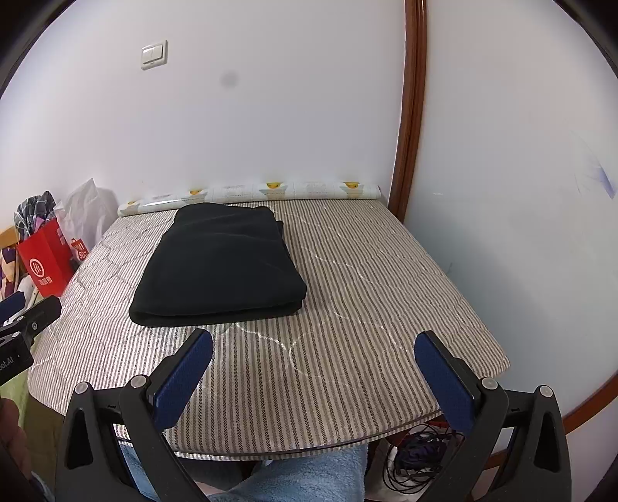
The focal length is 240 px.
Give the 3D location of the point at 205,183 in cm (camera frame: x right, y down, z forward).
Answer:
(-34.0, -25.2, 67.1)

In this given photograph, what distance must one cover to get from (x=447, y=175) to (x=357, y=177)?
0.306 metres

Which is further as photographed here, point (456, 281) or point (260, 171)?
point (260, 171)

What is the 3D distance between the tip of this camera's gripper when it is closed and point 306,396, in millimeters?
179

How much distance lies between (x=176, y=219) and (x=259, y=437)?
492mm

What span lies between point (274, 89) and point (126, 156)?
524 millimetres

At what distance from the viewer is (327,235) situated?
0.558m

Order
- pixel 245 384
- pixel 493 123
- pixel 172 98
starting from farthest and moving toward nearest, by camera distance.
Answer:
pixel 172 98 > pixel 493 123 > pixel 245 384

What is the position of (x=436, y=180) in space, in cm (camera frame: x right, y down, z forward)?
(36.9, -24.7, 61.1)

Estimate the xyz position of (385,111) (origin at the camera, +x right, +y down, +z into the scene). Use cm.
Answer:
(23.5, -49.2, 63.5)

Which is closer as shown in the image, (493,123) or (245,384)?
(245,384)

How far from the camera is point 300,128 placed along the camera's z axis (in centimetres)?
63.4

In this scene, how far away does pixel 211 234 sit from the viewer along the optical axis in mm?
403

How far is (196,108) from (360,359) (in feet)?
2.444

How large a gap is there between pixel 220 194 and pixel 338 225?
364 millimetres

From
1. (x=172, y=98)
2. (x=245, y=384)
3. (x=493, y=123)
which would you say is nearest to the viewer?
(x=245, y=384)

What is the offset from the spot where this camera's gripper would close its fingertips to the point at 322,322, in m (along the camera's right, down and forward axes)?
(0.013, 0.054, 0.223)

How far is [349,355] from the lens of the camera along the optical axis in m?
0.308

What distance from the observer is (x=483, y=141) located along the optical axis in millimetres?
396

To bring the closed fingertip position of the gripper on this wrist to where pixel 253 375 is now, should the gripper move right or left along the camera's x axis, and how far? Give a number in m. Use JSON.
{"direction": "left", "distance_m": 0.077}

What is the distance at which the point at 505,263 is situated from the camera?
0.397 metres

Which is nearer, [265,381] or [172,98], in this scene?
[265,381]

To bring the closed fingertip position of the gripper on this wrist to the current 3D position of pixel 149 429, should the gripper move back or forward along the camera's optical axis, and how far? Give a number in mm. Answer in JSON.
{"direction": "back", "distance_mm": 85}

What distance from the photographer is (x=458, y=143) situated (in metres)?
0.480

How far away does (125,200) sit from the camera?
0.624m

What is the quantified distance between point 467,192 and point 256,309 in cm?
55.6

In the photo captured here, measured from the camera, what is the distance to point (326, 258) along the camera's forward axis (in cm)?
48.6
